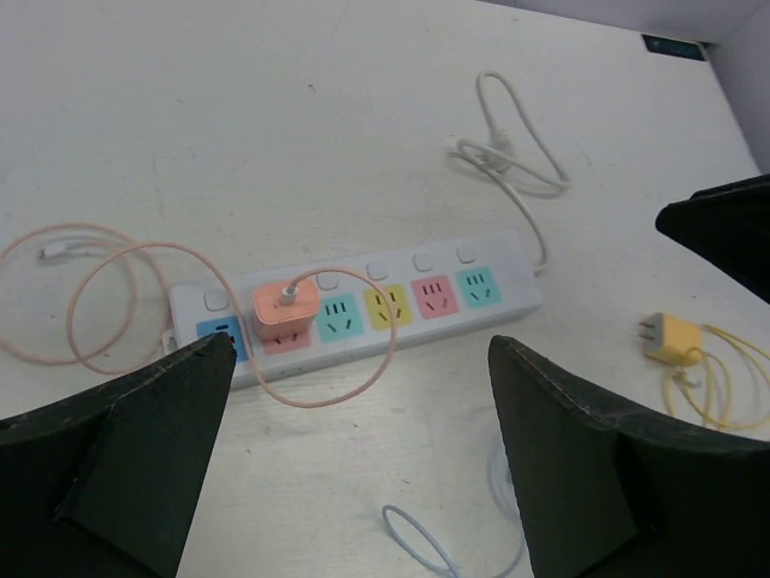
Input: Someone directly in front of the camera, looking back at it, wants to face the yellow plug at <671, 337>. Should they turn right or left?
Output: left
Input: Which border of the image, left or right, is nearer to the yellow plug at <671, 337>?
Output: right
